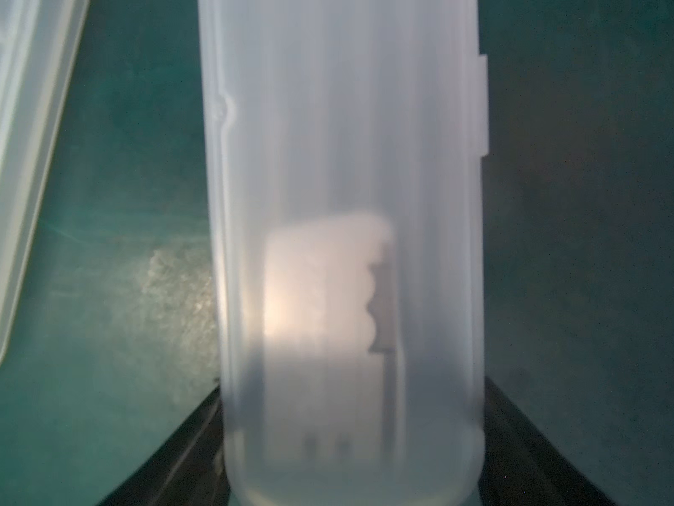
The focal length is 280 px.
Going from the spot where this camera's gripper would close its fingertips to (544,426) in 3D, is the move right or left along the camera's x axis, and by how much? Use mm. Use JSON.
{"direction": "right", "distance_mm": 73}

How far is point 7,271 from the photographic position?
9.4 cm

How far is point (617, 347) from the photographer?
4.05 inches

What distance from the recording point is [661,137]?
0.325 ft

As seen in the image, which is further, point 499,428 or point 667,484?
point 667,484

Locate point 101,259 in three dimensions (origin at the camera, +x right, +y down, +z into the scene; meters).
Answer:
(-0.078, 0.002, 0.095)

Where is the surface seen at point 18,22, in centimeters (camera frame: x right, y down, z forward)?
(-9.8, -6.6, 8.6)

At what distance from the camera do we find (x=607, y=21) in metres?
0.096

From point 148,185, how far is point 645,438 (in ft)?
0.643

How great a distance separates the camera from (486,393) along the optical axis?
0.283ft

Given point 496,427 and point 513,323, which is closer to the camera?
point 496,427

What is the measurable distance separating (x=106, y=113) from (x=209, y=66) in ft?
0.128

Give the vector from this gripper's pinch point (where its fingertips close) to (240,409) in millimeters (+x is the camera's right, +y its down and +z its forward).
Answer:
(-29, -7, -16)

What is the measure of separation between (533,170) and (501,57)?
3.8 centimetres

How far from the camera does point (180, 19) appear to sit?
3.57 inches

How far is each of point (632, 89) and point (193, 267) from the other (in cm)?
16.5

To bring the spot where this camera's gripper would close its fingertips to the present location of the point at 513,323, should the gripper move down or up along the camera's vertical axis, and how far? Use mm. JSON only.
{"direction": "up", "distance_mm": 24}

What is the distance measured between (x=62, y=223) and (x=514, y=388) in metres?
0.163

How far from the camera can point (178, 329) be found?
0.322 ft

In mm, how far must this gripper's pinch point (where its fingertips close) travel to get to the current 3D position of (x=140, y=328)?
72

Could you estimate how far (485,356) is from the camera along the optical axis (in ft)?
0.332

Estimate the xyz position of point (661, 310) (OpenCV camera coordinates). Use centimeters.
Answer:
(11.9, 2.0, 10.3)

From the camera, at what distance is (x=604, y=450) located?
0.343 ft

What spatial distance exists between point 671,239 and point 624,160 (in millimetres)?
32
